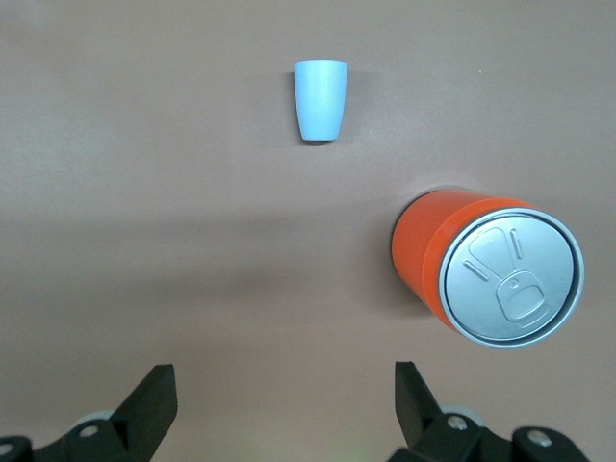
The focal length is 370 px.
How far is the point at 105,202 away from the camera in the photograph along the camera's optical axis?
0.60 meters

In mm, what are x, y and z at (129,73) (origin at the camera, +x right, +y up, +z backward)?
(-279, 245, -568)

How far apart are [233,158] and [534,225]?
42.8cm

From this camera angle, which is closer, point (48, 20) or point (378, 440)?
point (48, 20)

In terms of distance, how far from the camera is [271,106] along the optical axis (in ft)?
1.90

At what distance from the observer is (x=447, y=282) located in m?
0.42

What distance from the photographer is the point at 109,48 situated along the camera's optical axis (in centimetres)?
56.2

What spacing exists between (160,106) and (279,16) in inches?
8.98

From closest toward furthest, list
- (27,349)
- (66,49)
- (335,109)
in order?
(335,109)
(66,49)
(27,349)

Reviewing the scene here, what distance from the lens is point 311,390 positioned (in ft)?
2.17

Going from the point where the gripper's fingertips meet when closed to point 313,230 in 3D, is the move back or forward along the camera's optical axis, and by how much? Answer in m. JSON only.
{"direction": "forward", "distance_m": 0.449}

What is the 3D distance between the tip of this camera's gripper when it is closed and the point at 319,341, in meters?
0.50

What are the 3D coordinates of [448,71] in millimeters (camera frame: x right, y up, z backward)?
(211, 247, -568)

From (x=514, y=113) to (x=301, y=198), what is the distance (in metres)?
0.36

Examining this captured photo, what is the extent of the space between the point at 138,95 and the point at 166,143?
3.30 inches

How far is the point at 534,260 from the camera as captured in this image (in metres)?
0.42

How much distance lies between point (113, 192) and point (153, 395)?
55.5cm

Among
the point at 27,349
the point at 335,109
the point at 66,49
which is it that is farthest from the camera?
the point at 27,349

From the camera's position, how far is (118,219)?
0.61 metres

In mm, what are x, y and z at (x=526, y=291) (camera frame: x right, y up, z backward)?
(247, -67, -422)

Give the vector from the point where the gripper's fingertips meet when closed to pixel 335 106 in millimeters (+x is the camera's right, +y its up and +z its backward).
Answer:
(46, 237, -359)

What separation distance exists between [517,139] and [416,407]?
1.929 ft

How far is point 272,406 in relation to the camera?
2.194ft

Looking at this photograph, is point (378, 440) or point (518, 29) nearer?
point (518, 29)

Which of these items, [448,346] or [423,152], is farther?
[448,346]

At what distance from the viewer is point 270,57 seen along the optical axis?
1.856 ft

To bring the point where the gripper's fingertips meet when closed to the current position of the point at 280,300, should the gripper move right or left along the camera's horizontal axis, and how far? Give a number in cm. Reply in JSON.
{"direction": "left", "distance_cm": 4.0}
